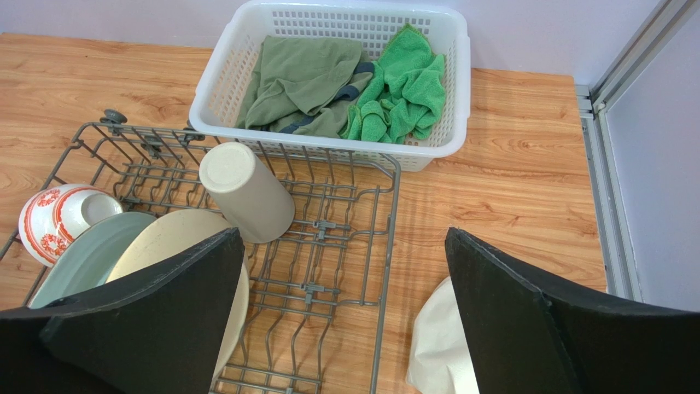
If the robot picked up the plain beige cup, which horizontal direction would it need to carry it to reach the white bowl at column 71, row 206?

left

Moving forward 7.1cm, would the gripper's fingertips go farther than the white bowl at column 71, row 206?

no

